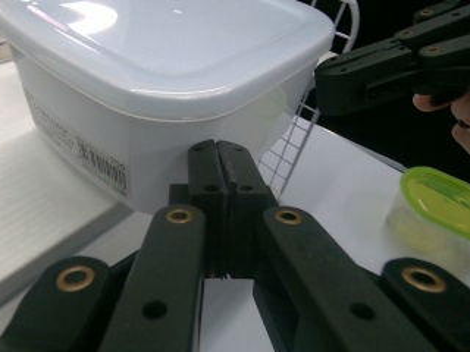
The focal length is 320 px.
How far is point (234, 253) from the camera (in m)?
0.088
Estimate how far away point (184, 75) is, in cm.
11.7
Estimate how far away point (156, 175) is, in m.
0.143
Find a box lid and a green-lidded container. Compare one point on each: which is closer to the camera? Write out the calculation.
Box lid: at (210, 66), depth ~ 12.7 cm
Green-lidded container: at (441, 216), depth ~ 35.4 cm
Comparison: 12.7 < 35.4
Closer to the camera: box lid
